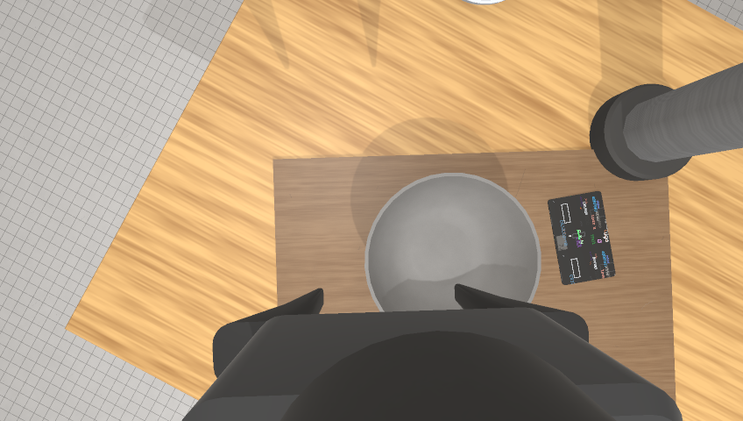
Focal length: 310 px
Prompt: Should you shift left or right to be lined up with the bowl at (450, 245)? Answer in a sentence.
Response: For the bowl at (450, 245), it's right.

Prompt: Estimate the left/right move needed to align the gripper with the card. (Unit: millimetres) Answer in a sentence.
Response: My estimate is 200 mm to the right.

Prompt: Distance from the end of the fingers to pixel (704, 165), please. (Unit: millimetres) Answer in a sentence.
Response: I estimate 368 mm.

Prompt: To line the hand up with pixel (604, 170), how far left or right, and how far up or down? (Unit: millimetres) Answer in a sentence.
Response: Go 223 mm to the right and 80 mm up.

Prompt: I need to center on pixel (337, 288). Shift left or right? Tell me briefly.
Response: Easy: left.

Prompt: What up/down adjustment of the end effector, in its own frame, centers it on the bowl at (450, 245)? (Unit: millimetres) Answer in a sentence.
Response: Go 7 mm up.

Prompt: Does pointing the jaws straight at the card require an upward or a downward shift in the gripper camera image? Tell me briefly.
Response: Up, as the camera sees it.

